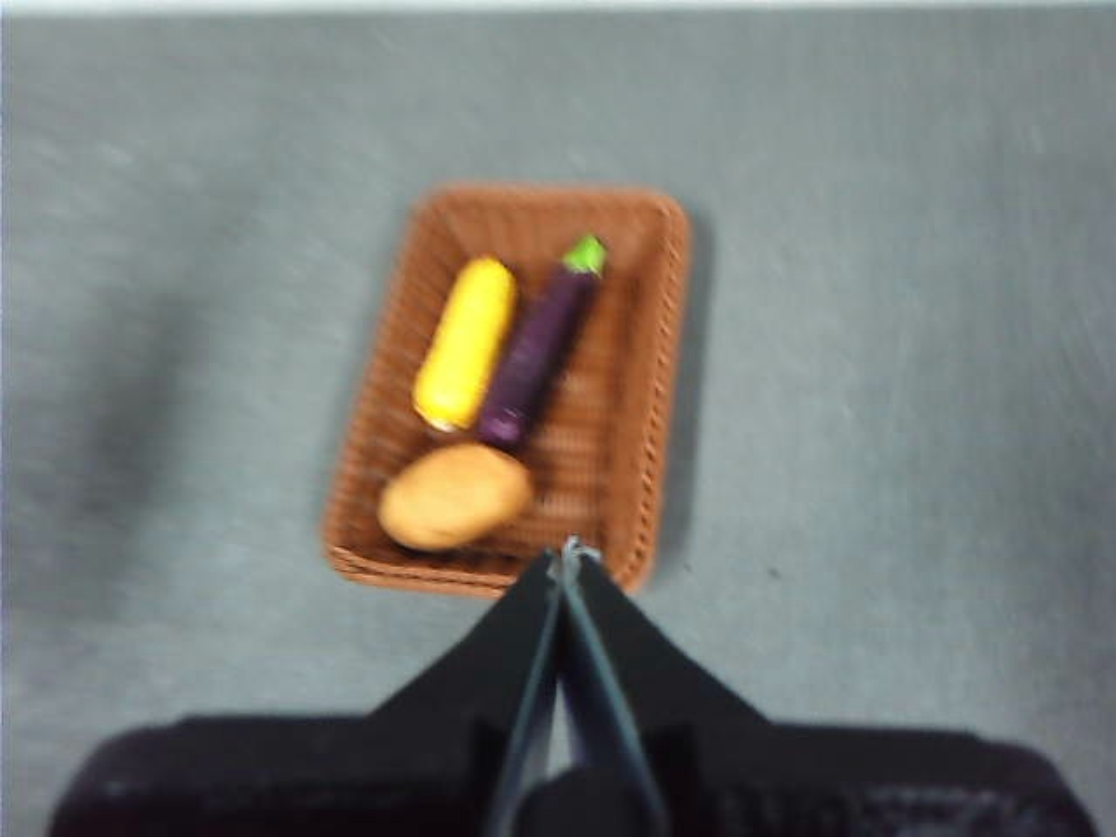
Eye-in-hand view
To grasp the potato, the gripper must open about 5.9 centimetres.
